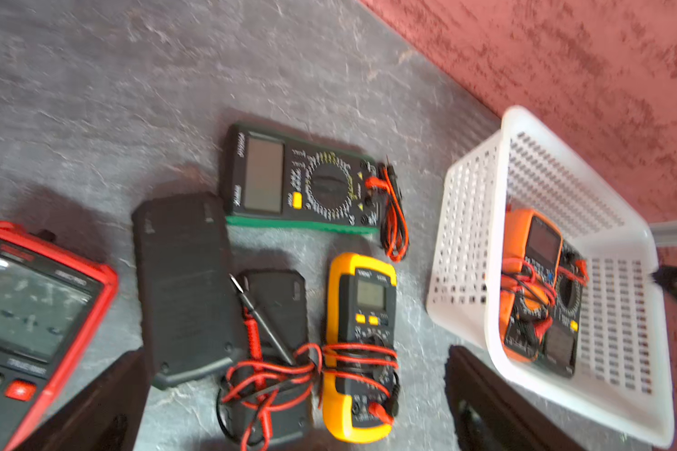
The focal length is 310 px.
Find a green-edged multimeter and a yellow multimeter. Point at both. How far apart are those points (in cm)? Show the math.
Green-edged multimeter: at (290, 183), depth ~ 28.4 cm
Yellow multimeter: at (360, 376), depth ~ 25.4 cm
Difference across the image ~ 16.1 cm
Depth difference = 28.4 - 25.4 = 3.0 cm
Total distance = sqrt(difference across the image**2 + depth difference**2) = sqrt(16.1**2 + 3.0**2) = 16.4 cm
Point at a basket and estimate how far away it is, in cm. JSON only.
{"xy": [523, 167], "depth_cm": 39.6}
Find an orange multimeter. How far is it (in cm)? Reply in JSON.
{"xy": [533, 236], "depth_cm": 39.6}
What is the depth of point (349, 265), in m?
0.28
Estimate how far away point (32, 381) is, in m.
0.16
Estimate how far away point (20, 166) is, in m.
0.22
